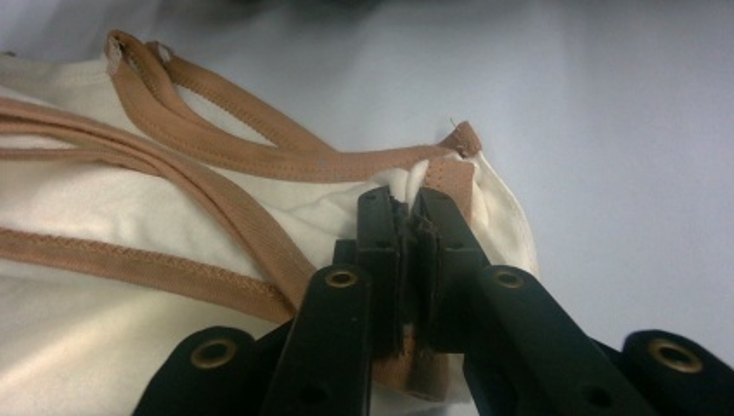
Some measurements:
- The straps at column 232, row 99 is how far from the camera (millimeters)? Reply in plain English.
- 128 millimeters.
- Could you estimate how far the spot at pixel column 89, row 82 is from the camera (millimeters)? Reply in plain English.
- 137 millimeters, roughly.
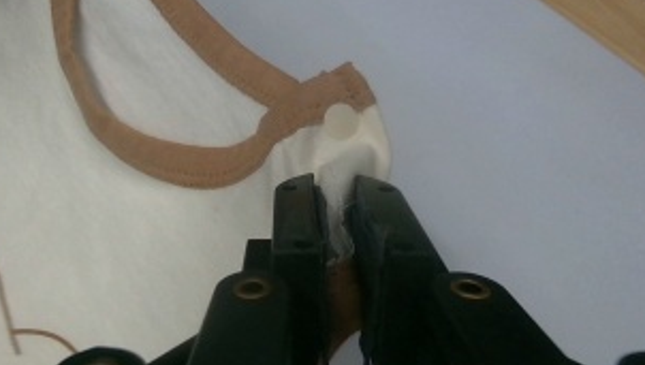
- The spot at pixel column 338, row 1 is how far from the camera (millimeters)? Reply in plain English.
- 278 millimeters.
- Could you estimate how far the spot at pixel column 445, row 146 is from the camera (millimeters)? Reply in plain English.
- 235 millimeters, roughly.
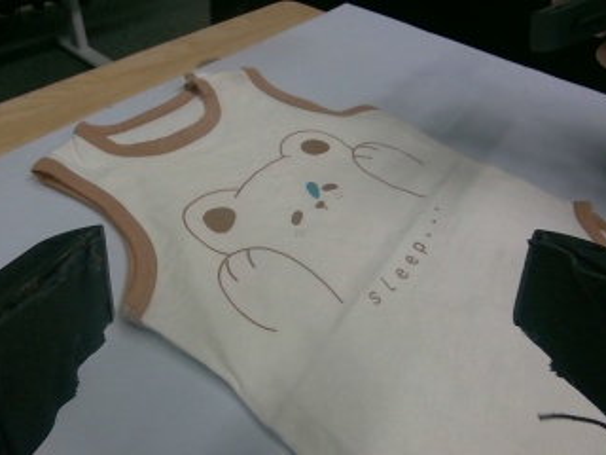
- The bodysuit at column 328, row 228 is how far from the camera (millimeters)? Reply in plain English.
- 274 millimeters.
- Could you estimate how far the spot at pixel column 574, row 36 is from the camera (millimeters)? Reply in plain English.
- 239 millimeters, roughly.
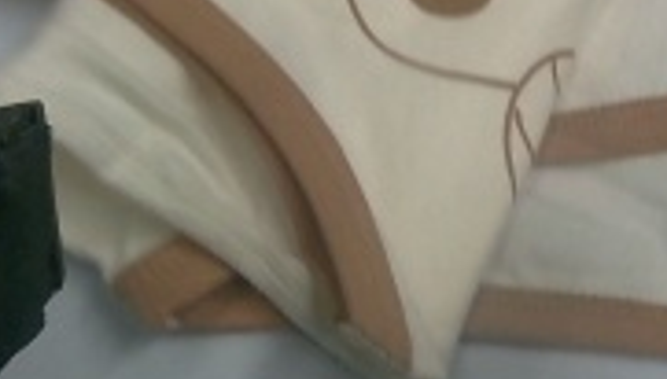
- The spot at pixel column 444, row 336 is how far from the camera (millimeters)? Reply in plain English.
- 145 millimeters.
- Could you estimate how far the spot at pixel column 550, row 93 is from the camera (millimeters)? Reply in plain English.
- 167 millimeters, roughly.
